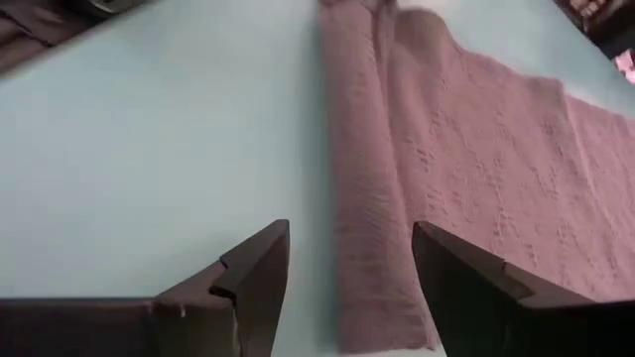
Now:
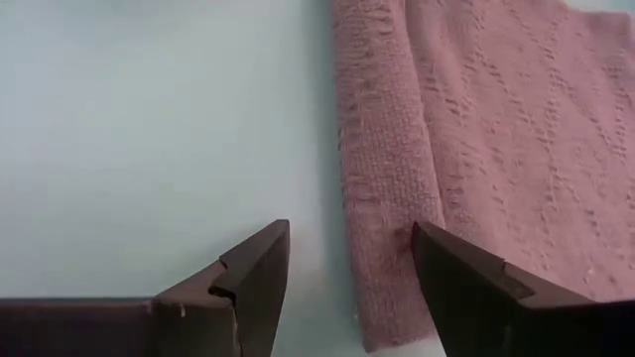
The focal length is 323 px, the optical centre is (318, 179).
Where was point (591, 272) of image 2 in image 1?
hidden
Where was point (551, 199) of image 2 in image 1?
[498, 235]
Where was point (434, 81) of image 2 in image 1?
[408, 134]
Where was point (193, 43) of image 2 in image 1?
[211, 95]
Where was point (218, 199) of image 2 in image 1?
[233, 231]
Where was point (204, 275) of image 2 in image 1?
on the gripper
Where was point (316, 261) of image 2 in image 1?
[312, 284]
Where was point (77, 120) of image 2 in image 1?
[117, 161]
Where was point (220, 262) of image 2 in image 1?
on the gripper
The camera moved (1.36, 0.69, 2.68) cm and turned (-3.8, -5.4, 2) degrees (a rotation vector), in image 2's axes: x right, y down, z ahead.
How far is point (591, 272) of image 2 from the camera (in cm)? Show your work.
Same point in image 1: hidden, so can't triangulate
Depth by eye ≈ 14.9 cm
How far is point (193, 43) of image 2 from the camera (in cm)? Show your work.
Same point in image 1: (211, 95)
Lens distortion: small
Corrected for the turn = (211, 95) rotated by (3.8, 5.4, -2) degrees = (239, 78)
Parallax in x = 239 − 193 = 46 px
Pixels from centre = 239 − 318 = -79 px
Depth = (focal length × move right − pixels from centre × move ahead) / parallax = (323 × 1.36 − (-79) × 2.68) / 46 = (439.28 − (-211.72)) / 46 = 651 / 46 = 14.2 cm
